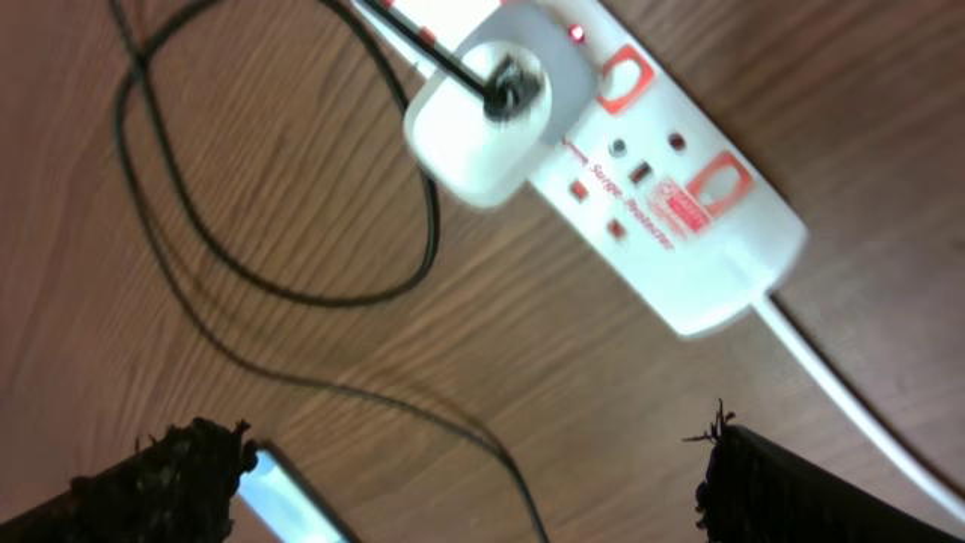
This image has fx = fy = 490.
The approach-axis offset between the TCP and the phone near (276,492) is 21 cm.
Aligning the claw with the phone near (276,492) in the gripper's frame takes 17 cm left and 26 cm down.
